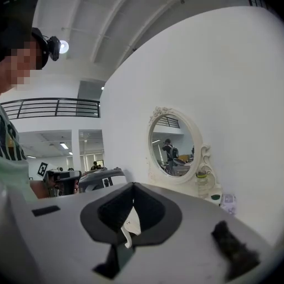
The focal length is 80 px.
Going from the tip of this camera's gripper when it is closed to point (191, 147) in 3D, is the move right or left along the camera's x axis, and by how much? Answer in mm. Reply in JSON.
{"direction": "right", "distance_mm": 389}

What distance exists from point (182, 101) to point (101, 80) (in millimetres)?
4473

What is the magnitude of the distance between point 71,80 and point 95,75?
1197 millimetres

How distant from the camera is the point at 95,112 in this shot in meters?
2.917

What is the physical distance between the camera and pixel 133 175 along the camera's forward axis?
3.953ft

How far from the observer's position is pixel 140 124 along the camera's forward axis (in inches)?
40.11

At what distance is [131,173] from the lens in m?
1.240

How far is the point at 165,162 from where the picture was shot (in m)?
0.802

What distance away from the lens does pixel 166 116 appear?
0.733m

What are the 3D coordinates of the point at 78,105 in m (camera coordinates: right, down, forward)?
(-2.385, -1.422, 2.517)

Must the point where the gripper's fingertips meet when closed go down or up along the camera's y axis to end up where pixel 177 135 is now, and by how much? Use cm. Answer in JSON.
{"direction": "up", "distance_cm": 10.7}

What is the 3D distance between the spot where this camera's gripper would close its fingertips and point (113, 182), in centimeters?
105.0

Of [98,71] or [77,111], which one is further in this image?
[98,71]

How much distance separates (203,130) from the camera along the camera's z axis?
50.3 centimetres

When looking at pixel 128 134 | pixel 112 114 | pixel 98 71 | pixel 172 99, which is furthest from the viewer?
pixel 98 71

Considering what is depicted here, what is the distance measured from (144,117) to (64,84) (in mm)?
4177

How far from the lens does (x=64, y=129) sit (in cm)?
195.6

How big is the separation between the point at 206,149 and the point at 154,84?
79.3 centimetres

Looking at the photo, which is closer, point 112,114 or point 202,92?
point 202,92

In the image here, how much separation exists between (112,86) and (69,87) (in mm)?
2603

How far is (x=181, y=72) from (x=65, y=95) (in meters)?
3.994

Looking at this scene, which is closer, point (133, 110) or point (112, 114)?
point (133, 110)

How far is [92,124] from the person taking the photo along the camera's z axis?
8.334 ft

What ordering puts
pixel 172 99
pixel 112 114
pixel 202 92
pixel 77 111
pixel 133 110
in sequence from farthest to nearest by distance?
pixel 77 111
pixel 112 114
pixel 133 110
pixel 172 99
pixel 202 92

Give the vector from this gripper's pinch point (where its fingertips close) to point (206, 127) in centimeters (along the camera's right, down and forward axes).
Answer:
(44.6, -14.6, 38.5)

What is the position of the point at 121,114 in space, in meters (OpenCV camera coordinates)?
(-0.353, -0.479, 1.414)

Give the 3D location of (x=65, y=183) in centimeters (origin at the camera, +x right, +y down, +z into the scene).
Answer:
(-25.7, 14.2, 19.9)
